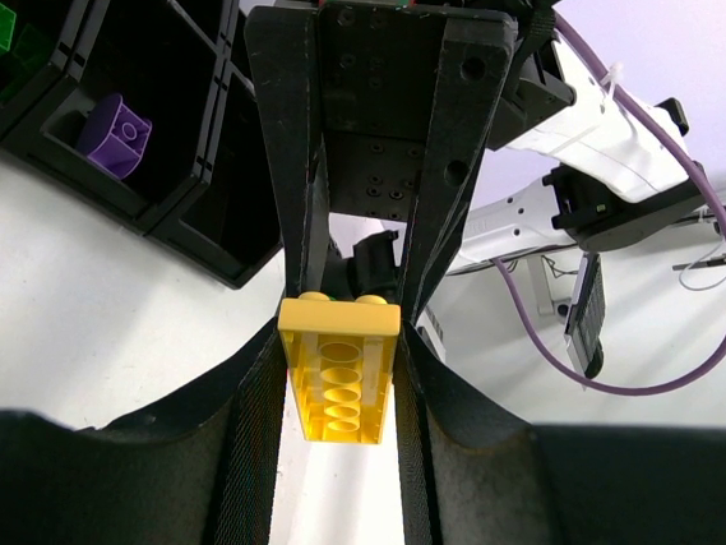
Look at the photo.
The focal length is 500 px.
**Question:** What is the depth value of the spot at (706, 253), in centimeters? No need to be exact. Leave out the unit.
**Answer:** 103

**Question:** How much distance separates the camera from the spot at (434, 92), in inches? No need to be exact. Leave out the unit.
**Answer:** 7

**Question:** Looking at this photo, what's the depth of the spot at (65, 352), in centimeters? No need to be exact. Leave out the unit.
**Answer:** 35

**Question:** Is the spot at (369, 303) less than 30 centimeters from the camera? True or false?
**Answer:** True

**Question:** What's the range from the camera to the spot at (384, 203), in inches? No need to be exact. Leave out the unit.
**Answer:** 9

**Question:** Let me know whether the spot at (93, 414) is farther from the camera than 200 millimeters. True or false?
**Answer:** True

